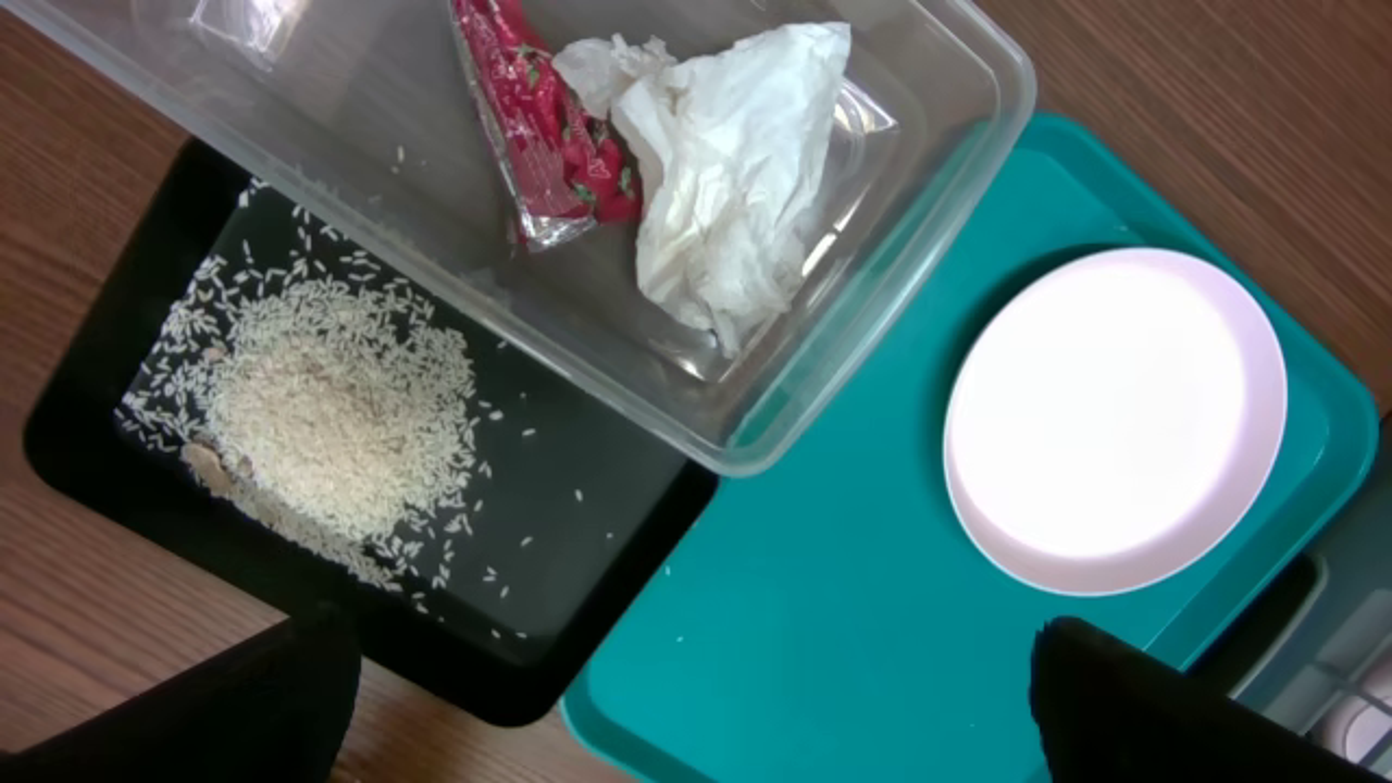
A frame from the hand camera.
Say the bowl at pixel column 1119, row 392 is blown rightward. Does it drift toward the middle or the edge of the image?
=> the edge
If the bowl at pixel column 1119, row 392 were nudged toward the picture's centre line, which way would it travel, right or left?
=> left
